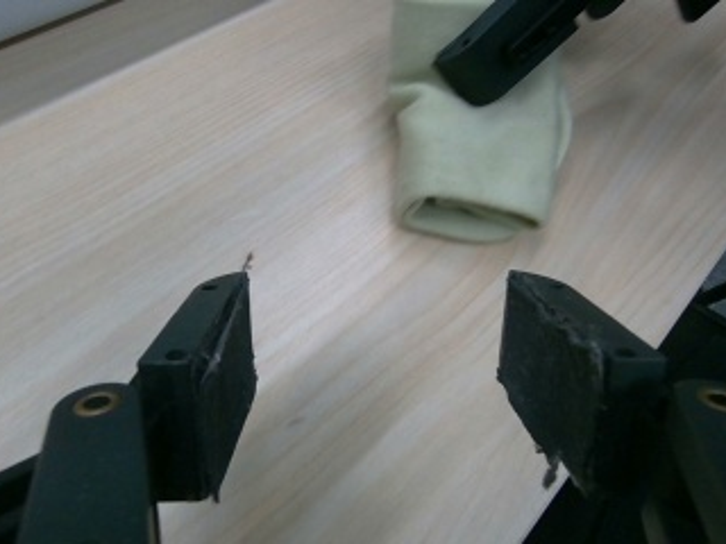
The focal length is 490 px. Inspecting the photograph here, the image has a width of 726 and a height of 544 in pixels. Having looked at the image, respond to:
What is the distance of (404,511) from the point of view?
122mm

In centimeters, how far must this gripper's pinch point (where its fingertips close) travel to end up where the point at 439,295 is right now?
4.3

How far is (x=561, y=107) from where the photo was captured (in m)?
0.19

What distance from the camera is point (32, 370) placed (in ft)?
0.40

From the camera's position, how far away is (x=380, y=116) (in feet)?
0.61

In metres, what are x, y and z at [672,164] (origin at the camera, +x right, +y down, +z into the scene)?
(0.123, -0.043, 0.200)

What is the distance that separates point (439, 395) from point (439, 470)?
0.02 meters

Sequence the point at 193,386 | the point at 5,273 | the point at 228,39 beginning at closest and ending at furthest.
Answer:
the point at 193,386, the point at 5,273, the point at 228,39

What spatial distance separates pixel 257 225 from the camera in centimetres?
15.3

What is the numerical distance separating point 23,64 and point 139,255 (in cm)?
9.1

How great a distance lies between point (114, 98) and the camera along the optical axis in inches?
6.58

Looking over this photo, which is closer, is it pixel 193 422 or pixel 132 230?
pixel 193 422

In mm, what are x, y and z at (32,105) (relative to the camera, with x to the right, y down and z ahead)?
(-111, -56, 160)

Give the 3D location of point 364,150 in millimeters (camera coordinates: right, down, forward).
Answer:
(0, -43, 175)

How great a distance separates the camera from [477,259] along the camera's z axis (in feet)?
0.53

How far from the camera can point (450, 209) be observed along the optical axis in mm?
167

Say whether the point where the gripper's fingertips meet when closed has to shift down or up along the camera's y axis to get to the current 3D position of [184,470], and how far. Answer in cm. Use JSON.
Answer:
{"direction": "down", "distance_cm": 1.9}

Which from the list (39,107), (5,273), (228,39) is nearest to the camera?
(5,273)

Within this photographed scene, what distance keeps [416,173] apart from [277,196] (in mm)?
46

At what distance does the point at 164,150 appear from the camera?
160 millimetres

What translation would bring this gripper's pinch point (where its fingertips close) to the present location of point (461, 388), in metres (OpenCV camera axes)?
(0.023, 0.025, 0.026)

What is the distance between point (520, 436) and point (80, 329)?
123 mm

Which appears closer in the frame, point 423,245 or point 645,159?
point 423,245

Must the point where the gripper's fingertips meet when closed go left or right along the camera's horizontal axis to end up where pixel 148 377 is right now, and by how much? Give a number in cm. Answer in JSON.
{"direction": "left", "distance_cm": 3.3}

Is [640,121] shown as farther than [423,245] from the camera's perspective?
Yes

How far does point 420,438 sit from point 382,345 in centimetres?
2.7
